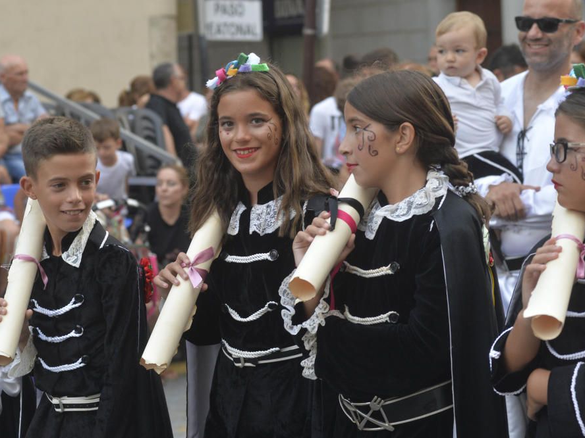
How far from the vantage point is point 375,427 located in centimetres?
303

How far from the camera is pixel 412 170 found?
3.05 meters

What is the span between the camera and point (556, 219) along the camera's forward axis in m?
2.73

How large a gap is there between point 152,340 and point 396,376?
0.83 m

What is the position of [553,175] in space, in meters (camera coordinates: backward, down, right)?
(-2.78, -0.13, 0.77)

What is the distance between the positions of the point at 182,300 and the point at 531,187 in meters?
1.86

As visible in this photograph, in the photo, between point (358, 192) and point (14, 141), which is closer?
point (358, 192)

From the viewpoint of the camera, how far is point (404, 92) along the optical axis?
300cm

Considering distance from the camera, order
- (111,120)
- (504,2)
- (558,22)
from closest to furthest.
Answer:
1. (558,22)
2. (111,120)
3. (504,2)

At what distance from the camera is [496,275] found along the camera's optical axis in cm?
336

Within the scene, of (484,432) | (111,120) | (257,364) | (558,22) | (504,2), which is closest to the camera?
(484,432)

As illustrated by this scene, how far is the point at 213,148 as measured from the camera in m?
3.71

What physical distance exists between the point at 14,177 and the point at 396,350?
6437 millimetres

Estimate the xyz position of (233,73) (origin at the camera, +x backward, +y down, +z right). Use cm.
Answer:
(-356, -55, -22)

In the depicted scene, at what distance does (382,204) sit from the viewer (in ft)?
10.2

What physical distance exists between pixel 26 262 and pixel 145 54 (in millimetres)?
12810

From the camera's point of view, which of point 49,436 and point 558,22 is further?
point 558,22

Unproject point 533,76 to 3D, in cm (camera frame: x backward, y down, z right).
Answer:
(-462, -70, 118)

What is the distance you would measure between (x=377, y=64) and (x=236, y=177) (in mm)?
695

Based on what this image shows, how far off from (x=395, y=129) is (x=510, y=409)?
1089 millimetres

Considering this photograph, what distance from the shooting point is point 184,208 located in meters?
7.93

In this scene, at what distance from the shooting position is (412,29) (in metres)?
16.1
